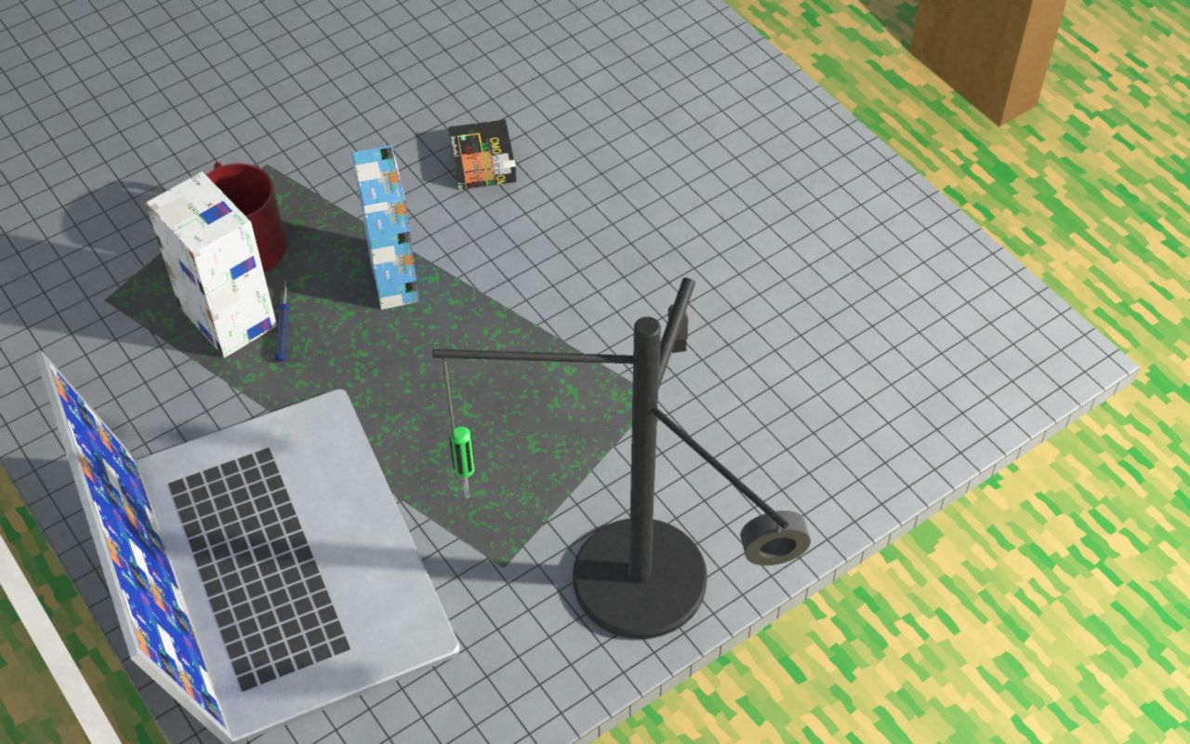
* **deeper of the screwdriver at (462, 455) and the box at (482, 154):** The box.
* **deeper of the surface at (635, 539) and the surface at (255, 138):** The surface at (255, 138).
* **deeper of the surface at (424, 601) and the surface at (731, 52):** The surface at (731, 52).
